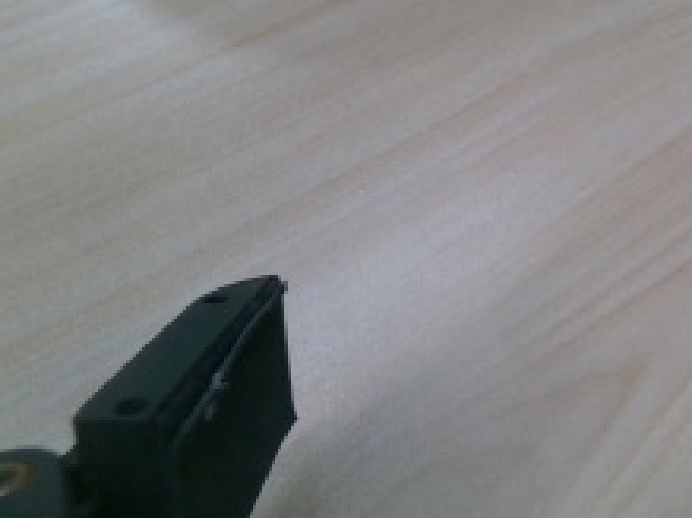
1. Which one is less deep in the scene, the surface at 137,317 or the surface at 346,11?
The surface at 137,317 is nearer.
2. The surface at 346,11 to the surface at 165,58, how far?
Close to 47 millimetres.
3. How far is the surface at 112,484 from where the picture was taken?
69 millimetres.
